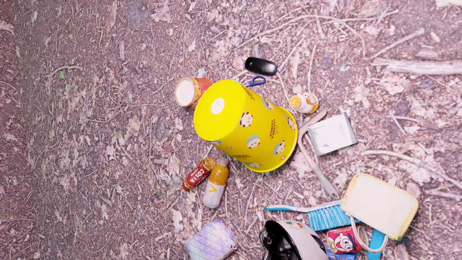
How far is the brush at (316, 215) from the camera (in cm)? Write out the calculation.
Edges: (264, 209), (341, 204)
Real size parallel to the image plane ≈ 23.2 cm
Apparent size = √((341 − 264)² + (209 − 204)²) = 77 px
Focal length ≈ 330 px
Distance from the camera = focal length × real size ÷ apparent size = 330 × 23.2 ÷ 77 = 99.4 cm
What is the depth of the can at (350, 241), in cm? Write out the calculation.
Edges: (328, 243), (367, 236)
Real size parallel to the image plane ≈ 11.0 cm
Apparent size = √((367 − 328)² + (243 − 236)²) = 40 px
Distance from the camera = focal length × real size ÷ apparent size = 330 × 11.0 ÷ 40 = 90.8 cm
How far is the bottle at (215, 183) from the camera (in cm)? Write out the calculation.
Edges: (224, 158), (209, 207)
Real size parallel to the image plane ≈ 19.1 cm
Apparent size = √((224 − 209)² + (207 − 158)²) = 51 px
Distance from the camera = focal length × real size ÷ apparent size = 330 × 19.1 ÷ 51 = 123.6 cm
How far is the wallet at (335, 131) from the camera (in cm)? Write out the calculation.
Edges: (311, 142), (351, 127)
Real size parallel to the image plane ≈ 12.4 cm
Apparent size = √((351 − 311)² + (142 − 127)²) = 43 px
Distance from the camera = focal length × real size ÷ apparent size = 330 × 12.4 ÷ 43 = 95.2 cm
